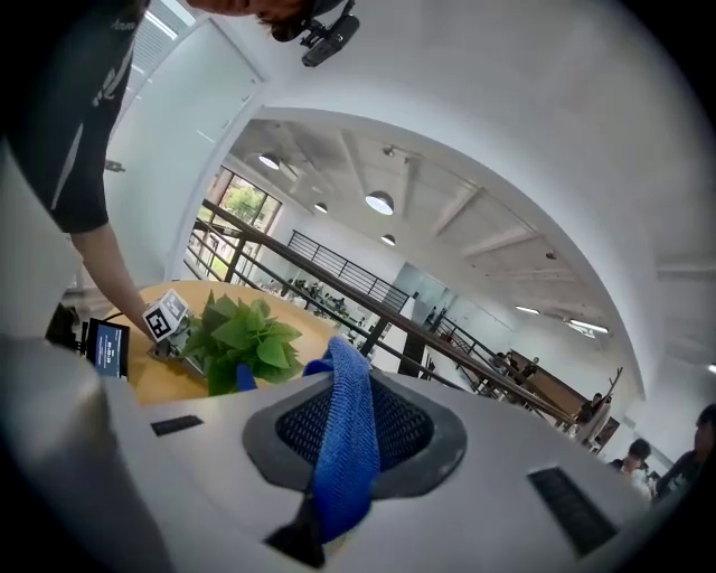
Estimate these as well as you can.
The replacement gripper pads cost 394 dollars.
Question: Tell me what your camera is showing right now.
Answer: A fisheye view of a gripper with a blue cloth in front of a green leafy plant on a wooden table, with a person reaching in at the left and a bright, open indoor space with railings behind.

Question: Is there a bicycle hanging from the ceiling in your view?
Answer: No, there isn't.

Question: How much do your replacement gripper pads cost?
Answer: 394 dollars

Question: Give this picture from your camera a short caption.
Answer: Blue cloth and leafy plant in a bright indoor space

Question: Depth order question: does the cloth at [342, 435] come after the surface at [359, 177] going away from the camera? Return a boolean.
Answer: False

